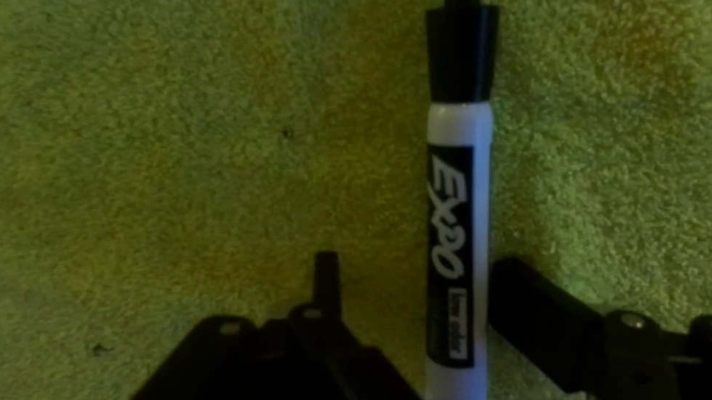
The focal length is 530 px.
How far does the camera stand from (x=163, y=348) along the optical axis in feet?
0.63

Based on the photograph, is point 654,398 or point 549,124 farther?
point 549,124

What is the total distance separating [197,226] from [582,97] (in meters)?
0.12

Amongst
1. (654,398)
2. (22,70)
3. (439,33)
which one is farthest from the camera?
(22,70)

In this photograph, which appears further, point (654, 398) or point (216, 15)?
point (216, 15)

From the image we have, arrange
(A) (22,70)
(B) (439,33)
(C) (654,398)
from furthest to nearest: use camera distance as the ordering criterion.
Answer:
(A) (22,70)
(B) (439,33)
(C) (654,398)

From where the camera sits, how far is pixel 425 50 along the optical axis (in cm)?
15.1

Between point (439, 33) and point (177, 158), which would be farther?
point (177, 158)

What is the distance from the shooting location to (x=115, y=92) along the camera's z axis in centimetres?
16.5

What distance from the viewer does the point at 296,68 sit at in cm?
15.6

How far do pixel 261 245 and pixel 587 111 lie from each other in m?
0.10

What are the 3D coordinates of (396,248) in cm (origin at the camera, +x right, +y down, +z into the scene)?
(1.3, 1.5, 16.9)

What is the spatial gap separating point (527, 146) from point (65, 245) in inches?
6.17

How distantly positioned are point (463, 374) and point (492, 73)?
8.7 cm

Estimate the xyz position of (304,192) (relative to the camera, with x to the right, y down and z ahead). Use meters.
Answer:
(-0.016, -0.002, 0.167)

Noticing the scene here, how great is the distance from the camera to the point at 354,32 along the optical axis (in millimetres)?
152

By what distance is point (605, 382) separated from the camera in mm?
96

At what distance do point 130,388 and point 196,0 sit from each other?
0.14 metres

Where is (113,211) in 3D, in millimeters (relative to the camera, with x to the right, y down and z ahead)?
(-82, 4, 177)

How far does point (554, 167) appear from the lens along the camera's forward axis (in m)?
0.16

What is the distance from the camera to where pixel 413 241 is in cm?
16.8

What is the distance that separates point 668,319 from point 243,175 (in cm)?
13.6

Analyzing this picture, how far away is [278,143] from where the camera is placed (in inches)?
6.45
